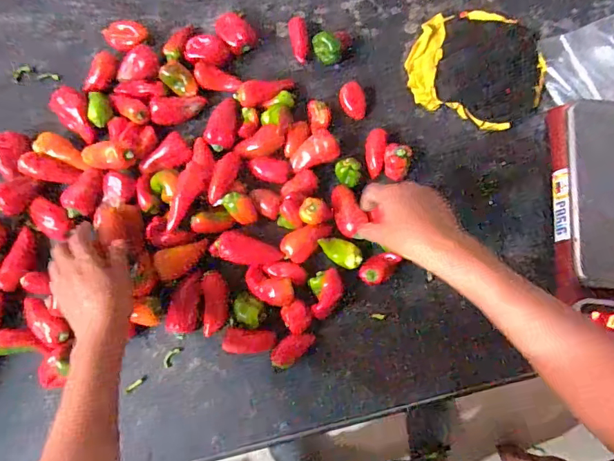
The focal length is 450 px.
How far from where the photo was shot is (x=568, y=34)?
66.0 cm

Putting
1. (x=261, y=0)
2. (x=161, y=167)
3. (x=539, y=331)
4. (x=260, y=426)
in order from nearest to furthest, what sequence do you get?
(x=539, y=331)
(x=260, y=426)
(x=161, y=167)
(x=261, y=0)

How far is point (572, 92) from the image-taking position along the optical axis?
25.43 inches

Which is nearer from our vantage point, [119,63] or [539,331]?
[539,331]

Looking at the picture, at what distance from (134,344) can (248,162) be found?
0.885ft

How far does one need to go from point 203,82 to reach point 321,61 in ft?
0.560

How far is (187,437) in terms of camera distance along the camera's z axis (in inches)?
21.46

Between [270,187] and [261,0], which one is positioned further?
[261,0]

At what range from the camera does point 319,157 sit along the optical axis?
0.607 m

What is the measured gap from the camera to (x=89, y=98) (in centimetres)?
62.5

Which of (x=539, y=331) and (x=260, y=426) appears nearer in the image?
(x=539, y=331)

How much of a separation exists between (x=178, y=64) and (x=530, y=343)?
0.556 m

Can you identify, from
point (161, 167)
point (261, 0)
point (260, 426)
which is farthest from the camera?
point (261, 0)

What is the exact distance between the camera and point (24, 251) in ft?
1.942

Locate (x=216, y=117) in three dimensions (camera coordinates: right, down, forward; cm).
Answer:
(-12.3, -15.4, 62.2)

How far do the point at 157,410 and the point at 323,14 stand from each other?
0.591 m

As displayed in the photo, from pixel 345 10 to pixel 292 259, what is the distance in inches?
15.58

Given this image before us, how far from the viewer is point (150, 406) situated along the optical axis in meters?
0.551

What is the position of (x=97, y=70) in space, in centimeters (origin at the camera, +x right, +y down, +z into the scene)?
(-28.9, -22.1, 63.1)

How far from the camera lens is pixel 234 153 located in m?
0.610

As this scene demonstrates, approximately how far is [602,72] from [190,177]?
0.610 m

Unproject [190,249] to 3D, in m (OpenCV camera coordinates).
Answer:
(-0.146, 0.024, 0.579)

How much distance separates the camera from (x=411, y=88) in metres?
0.660
